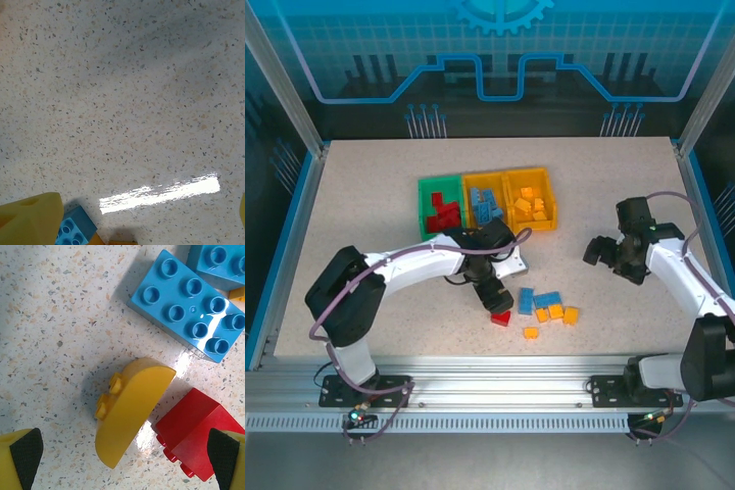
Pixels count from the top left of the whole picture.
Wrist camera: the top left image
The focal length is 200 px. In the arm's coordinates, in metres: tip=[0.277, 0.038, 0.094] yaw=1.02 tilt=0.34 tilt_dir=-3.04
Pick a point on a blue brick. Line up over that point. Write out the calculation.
Blue brick: pixel (72, 233)
Where the gripper would land: (170, 148)
Offset right in the picture ≈ -0.093 m
Offset up in the picture ≈ -0.088 m
Picture right, in the arm's axes = (cos(yaw), sin(yaw)) = (cos(1.02), sin(1.02)) = (0.523, 0.852)
Picture up, in the arm's axes = (-sin(yaw), cos(yaw)) = (-0.852, 0.523)
Move = offset right * picture right + offset up * picture up = -0.093 * (0.523, 0.852) + (-0.088) * (-0.852, 0.523) = (0.026, -0.125) m
Goal = tip + move = (0.277, 0.038) + (0.026, -0.125) = (0.303, -0.087) m
Length of the move = sqrt(0.026^2 + (-0.125)^2) = 0.128 m
Lined up before the move (within 0.02 m)? 0.128 >= 0.02, so no
